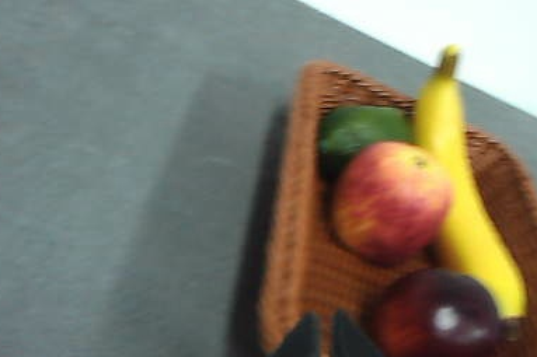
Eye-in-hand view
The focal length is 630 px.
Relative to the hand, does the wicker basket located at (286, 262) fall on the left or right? left
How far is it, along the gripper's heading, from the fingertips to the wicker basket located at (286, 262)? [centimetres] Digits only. 14.6
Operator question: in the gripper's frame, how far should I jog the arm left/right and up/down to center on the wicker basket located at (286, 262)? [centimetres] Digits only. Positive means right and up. -1.9, -6.3
